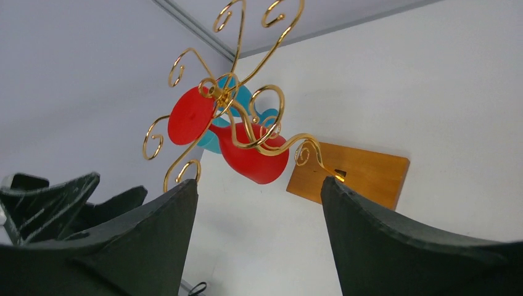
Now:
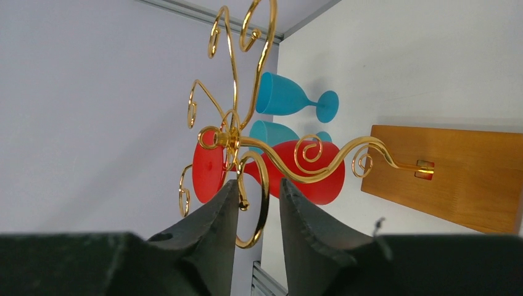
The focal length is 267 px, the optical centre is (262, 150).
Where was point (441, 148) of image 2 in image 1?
[353, 162]
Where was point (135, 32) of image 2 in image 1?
out of view
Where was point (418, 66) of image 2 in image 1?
[345, 104]
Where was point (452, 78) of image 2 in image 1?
[367, 116]
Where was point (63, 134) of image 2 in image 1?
out of view
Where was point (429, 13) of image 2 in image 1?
[359, 69]
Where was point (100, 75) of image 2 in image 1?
[47, 19]
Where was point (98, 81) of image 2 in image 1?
[42, 25]
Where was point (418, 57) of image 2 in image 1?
[347, 97]
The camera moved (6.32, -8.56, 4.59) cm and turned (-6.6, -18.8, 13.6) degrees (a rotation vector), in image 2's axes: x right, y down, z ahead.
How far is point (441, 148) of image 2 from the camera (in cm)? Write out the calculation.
Same point in image 1: (353, 162)
Lens distortion: small
With the camera's turn undone = (353, 162) rotated by (6.6, 18.8, -13.6) degrees = (464, 92)
Disparity in y = 92 - 148 = -56 px
Pixels from centre = 92 - 150 = -58 px
Depth = (focal length × move down - pixels from centre × move ahead) / disparity = (267 × (-8.56) - (-58) × 4.59) / (-56) = (-2285.52 - (-266.22)) / (-56) = -2019.3 / (-56) = 36.1 cm
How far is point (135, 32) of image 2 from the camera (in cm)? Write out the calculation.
Same point in image 1: out of view, so can't triangulate
Depth ≈ 68.5 cm
